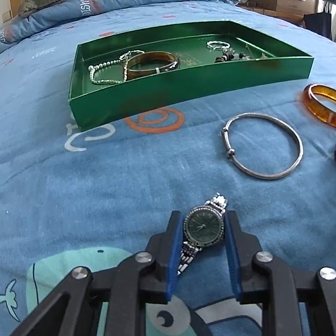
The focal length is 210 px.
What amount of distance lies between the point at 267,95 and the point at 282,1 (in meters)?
1.739

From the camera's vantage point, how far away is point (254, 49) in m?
0.301

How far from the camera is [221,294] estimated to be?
97 mm

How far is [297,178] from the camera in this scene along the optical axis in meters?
0.134

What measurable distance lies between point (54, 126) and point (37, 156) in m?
0.039

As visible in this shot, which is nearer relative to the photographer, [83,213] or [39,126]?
[83,213]

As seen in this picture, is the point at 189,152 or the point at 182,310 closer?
the point at 182,310

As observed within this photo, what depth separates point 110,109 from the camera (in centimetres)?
18.0

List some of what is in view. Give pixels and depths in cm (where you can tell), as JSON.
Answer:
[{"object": "silver watch", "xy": [203, 228], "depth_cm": 11.3}, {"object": "thin silver bangle", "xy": [262, 150]}, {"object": "pearl chain", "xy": [102, 74]}, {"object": "thick amber bangle", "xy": [331, 105]}, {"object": "green tray", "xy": [172, 89], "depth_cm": 18.7}]

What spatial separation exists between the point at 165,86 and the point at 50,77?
239mm

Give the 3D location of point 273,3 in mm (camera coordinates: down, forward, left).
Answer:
(-1334, 1170, -780)

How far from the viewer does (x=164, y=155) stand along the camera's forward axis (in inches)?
6.23

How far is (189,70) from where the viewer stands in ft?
0.586

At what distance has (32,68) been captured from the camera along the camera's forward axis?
364 mm

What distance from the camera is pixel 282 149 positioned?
0.152 m

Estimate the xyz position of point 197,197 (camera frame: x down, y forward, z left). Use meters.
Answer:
(0.019, 0.135, -0.019)

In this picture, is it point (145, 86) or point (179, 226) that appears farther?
point (145, 86)

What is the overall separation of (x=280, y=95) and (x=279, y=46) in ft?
0.441
